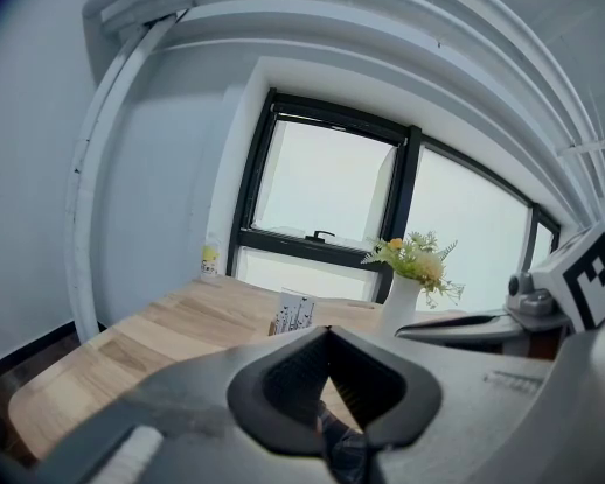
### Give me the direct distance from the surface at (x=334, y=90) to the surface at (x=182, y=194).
91.2 centimeters

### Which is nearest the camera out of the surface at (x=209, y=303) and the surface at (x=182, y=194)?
the surface at (x=209, y=303)

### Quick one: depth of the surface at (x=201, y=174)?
66.1 centimeters

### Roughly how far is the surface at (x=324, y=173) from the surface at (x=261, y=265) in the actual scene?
65.8 centimeters

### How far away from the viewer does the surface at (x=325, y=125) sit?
87.8 centimeters

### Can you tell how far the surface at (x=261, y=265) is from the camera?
103.8 centimeters

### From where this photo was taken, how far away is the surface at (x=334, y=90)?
74.1 centimeters

